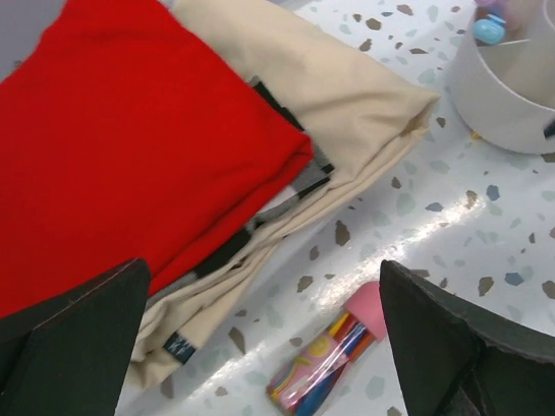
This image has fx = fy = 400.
### What's the as-the-crow-flies distance from the blue marker at (489,28) to point (72,265)?
Somewhere around 0.335 m.

### Need to know if point (265,322) is further from the camera than the blue marker at (489,28).
yes

### I want to know how far point (501,165) is from the camera.
It's roughly 0.378 m from the lens.

### how about point (68,293), is it farther than 0.051 m from the camera
yes

